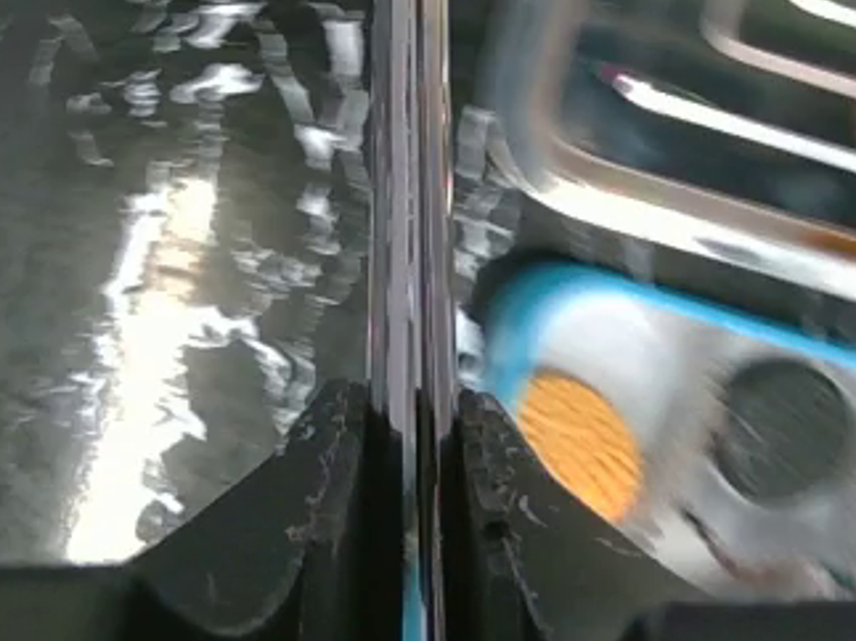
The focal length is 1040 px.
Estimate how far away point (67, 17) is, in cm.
32.0
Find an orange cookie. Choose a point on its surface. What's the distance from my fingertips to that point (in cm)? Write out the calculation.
Where the fingertips would meet: pixel (422, 417), depth ≈ 14.9 cm
Orange cookie: pixel (581, 438), depth ≈ 31.0 cm
Ahead = object depth - fingertip depth = 31.0 - 14.9 = 16.1 cm
Right of the fingertips ≈ 4.6 cm
Down from the fingertips ≈ 2.7 cm
Total distance = sqrt(ahead^2 + right^2 + down^2) = sqrt(16.1^2 + 4.6^2 + 2.7^2) = 17.0 cm
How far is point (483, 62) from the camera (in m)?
0.33
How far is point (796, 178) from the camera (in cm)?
33.3
